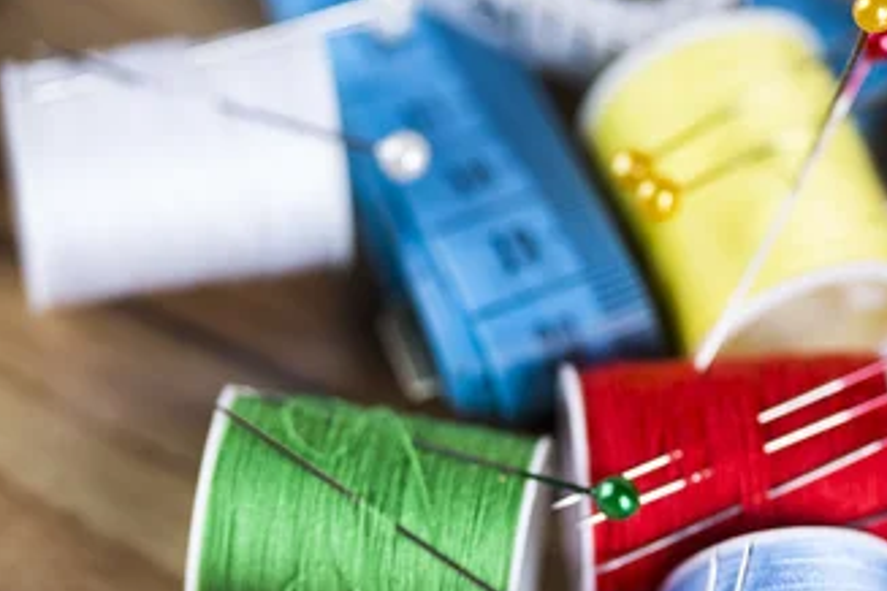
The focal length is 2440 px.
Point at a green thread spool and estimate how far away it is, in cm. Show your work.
Location: (356, 546)
Endpoints: (199, 497), (541, 565)
Apparent span = sqrt((541 - 199)^2 + (565 - 497)^2) = 349 px
Actual span ≈ 3.0 cm
Depth = focal length * actual span / apparent span = 2440 * 3.0 / 349 = 21.0 cm
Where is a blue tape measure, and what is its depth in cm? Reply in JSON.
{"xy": [476, 212], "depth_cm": 23.5}
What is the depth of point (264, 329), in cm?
24.1
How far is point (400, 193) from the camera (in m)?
0.24
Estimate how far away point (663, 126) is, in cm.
23.5
